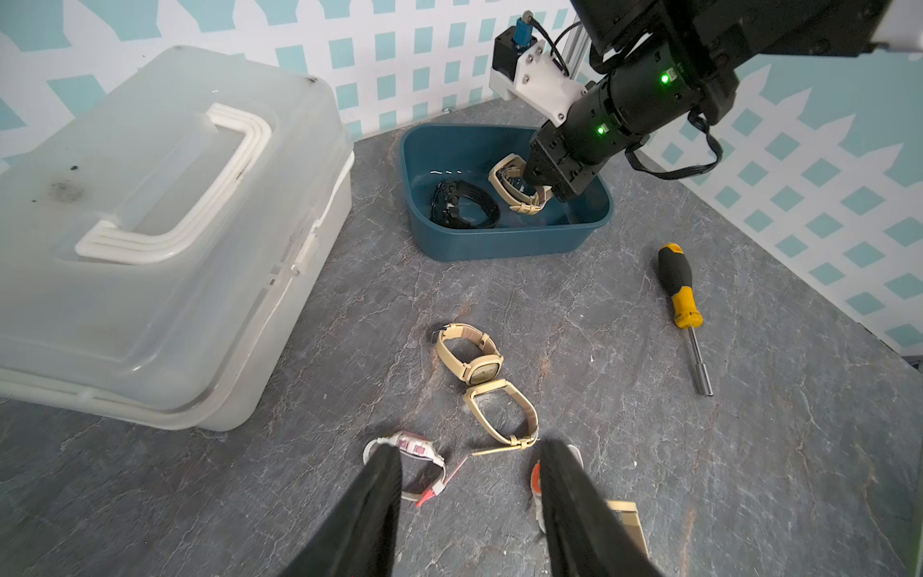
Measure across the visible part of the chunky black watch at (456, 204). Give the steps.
Physical size ≈ 8.7 cm
Edge pixels: (431, 203), (498, 206)
Size in pixels = √((498 - 431)² + (206 - 203)²) = 67 px
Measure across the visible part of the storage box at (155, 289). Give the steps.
Physical size ≈ 26.5 cm
Edge pixels: (129, 420), (203, 50)
Size in pixels = √((203 - 129)² + (420 - 50)²) = 377 px
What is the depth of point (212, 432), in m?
0.25
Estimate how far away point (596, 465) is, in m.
0.29
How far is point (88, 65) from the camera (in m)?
0.27
